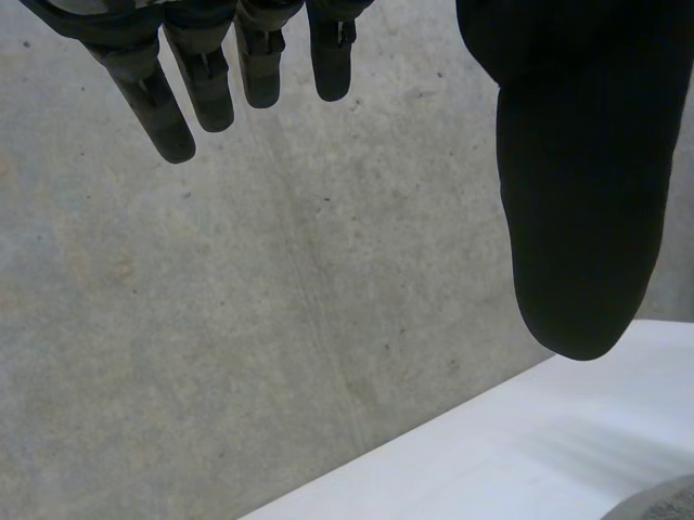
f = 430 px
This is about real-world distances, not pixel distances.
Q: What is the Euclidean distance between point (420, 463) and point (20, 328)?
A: Best guess: 0.593 metres.
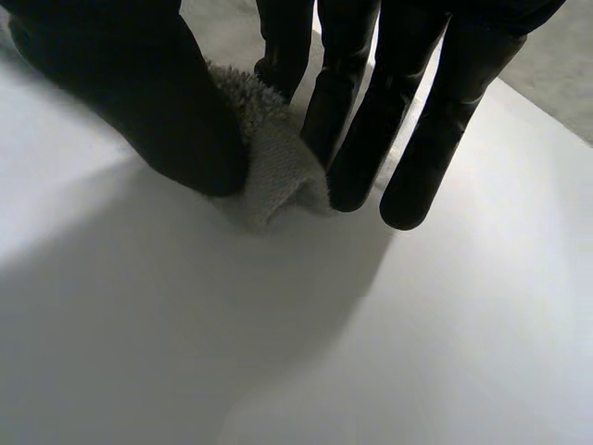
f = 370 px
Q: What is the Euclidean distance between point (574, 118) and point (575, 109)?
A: Best guess: 0.012 metres.
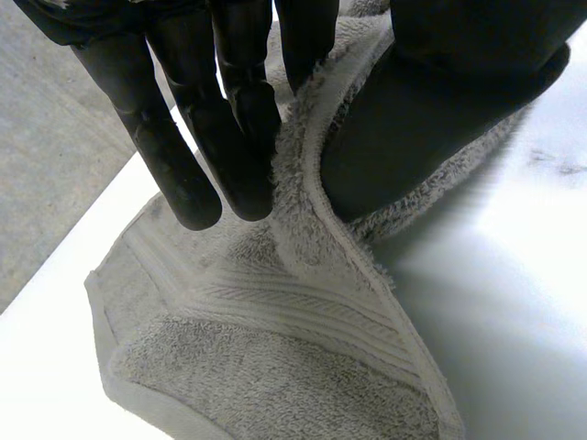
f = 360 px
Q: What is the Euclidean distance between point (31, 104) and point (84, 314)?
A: Best guess: 0.362 metres.
